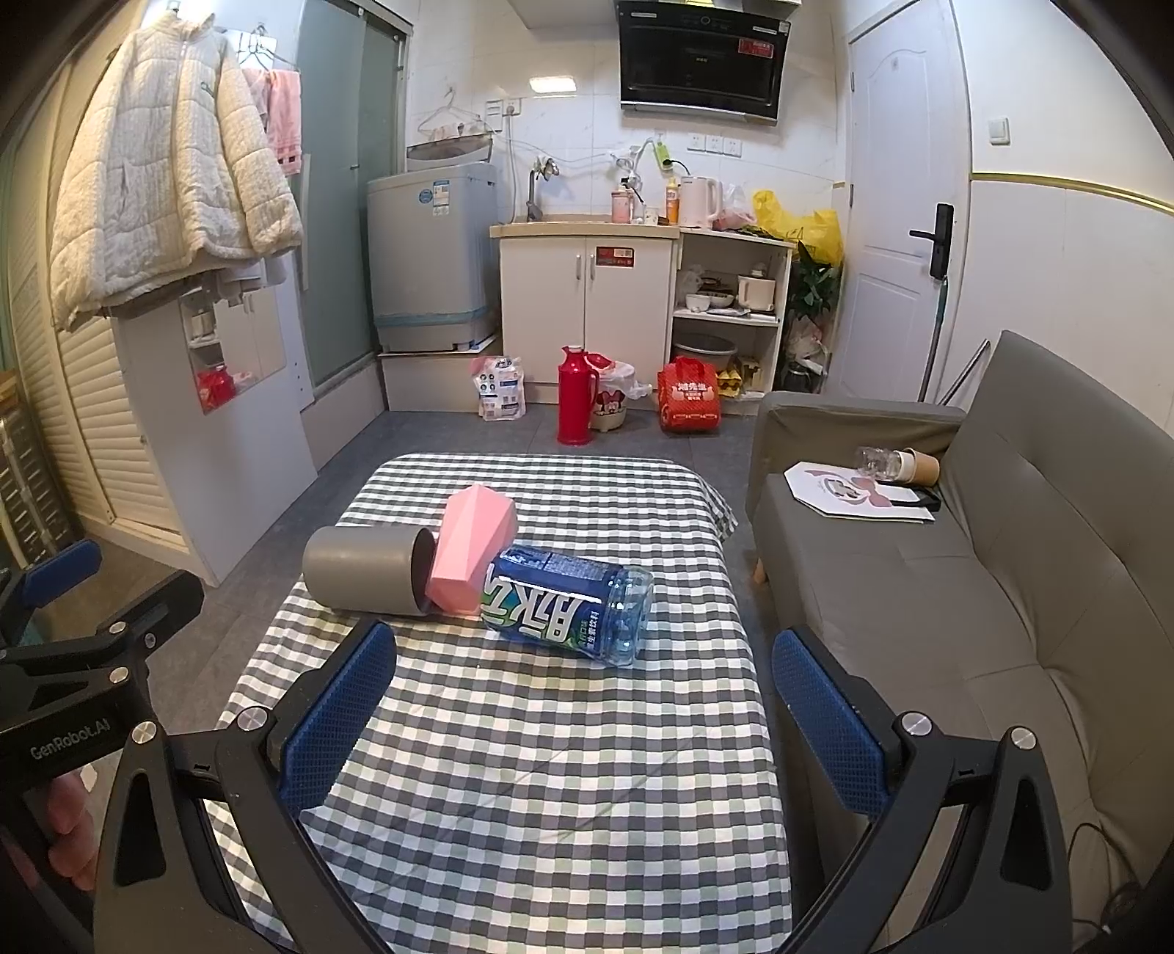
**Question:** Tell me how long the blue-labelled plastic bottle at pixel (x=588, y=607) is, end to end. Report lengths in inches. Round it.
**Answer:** 4

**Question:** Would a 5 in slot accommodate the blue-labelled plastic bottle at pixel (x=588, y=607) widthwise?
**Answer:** Yes

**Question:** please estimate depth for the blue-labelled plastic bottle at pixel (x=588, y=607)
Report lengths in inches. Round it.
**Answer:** 11

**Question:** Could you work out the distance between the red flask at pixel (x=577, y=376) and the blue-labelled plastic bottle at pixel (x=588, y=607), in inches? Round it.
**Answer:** 53

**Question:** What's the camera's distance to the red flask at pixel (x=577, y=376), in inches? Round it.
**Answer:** 61

